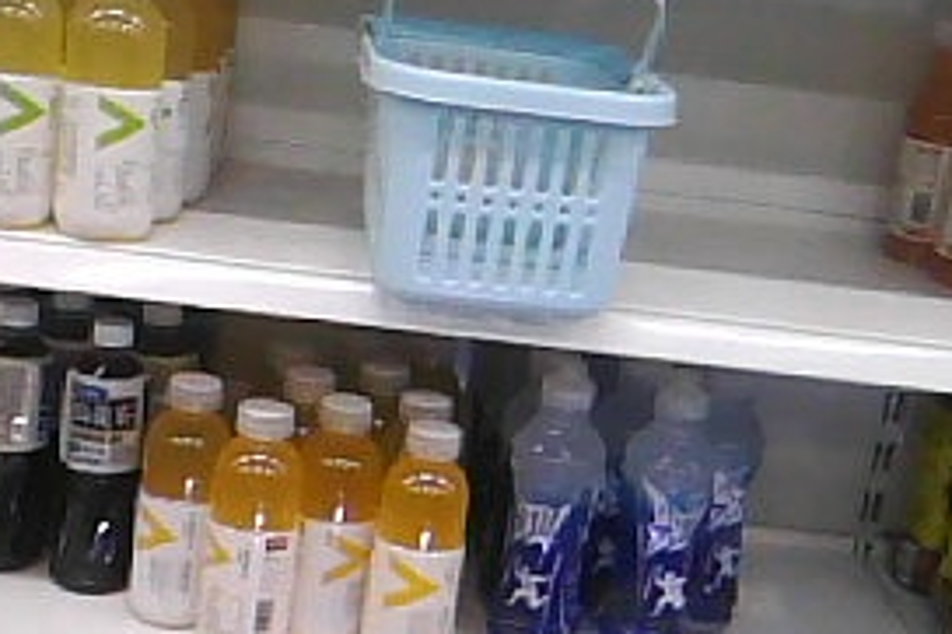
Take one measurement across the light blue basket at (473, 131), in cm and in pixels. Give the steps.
True size ≈ 17.0 cm
Edge pixels: (372, 131), (649, 131)
Size in the image = 649 - 372 = 277 px
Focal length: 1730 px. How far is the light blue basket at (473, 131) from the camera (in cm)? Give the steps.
Depth = focal length * true size / size in the image = 1730 * 17.0 / 277 = 106.2 cm
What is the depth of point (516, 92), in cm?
103.1
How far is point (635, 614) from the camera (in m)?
1.291
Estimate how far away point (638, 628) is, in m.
1.292
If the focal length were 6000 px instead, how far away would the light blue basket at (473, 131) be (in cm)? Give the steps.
Depth = focal length * true size / size in the image = 6000 * 17.0 / 277 = 368.2 cm
